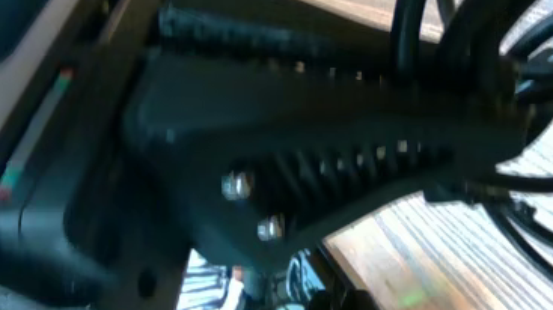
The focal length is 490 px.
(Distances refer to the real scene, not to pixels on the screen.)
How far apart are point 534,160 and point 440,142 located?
0.466 ft

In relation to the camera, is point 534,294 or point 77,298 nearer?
point 77,298

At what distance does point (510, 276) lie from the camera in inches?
9.54

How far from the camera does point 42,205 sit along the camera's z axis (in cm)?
8.4

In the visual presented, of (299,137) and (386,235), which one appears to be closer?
(299,137)

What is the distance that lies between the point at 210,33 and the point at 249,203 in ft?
0.122

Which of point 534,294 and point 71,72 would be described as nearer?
point 71,72

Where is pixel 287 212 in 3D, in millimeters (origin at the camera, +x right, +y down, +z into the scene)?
(3, 13, 111)

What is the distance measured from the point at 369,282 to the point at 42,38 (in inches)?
14.39

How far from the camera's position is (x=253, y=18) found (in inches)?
4.08

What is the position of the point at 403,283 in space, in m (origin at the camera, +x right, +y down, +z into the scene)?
(0.096, 0.097, 0.362)

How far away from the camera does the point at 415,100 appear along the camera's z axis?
9.2 centimetres

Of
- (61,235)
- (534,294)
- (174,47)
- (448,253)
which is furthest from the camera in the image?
(448,253)

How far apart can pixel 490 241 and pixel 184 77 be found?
0.701ft

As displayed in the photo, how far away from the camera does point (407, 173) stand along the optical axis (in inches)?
4.06

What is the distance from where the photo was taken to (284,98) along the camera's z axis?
91mm

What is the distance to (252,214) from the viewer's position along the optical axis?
10.7cm

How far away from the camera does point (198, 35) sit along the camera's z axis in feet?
0.353

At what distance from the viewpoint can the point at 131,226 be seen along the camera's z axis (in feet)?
0.323

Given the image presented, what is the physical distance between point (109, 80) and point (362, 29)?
0.052m

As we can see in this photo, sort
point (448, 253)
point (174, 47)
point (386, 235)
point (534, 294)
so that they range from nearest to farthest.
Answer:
point (174, 47), point (534, 294), point (448, 253), point (386, 235)

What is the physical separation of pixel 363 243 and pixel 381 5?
207mm

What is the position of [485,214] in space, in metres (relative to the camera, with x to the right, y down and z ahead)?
(0.112, 0.032, 0.250)
